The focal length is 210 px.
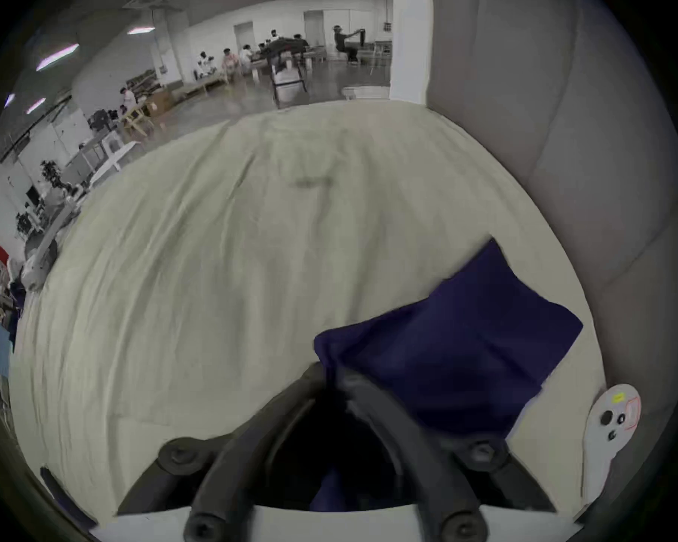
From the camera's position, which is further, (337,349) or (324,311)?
(324,311)

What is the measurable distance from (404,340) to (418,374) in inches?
0.85

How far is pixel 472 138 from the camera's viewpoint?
0.868 feet

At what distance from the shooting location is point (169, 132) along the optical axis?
204.8 centimetres

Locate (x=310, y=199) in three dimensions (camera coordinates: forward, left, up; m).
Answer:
(0.188, 0.026, 0.066)

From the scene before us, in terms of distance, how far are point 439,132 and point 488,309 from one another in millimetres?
304

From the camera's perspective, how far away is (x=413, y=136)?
262 mm

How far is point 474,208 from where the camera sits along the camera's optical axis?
18.2 centimetres

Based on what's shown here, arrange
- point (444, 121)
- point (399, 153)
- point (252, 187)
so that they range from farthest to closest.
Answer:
point (444, 121)
point (399, 153)
point (252, 187)

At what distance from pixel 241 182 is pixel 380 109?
1.038 ft

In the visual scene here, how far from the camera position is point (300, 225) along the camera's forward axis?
171 millimetres

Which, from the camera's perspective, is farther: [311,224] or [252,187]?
[252,187]

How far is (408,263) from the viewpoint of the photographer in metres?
0.151

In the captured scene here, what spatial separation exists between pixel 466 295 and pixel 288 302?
119mm

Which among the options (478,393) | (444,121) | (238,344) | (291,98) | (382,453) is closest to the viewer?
(382,453)

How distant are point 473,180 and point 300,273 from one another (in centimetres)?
22.5

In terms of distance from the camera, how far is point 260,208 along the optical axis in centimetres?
18.5

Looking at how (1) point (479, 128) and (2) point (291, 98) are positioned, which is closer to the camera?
(1) point (479, 128)

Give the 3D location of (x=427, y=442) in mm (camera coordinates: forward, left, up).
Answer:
(46, -26, -50)

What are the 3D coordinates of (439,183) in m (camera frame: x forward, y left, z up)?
(0.201, -0.108, 0.094)

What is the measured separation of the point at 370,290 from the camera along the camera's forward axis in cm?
14.1

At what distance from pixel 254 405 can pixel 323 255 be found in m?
0.112

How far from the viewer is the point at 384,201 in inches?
7.27
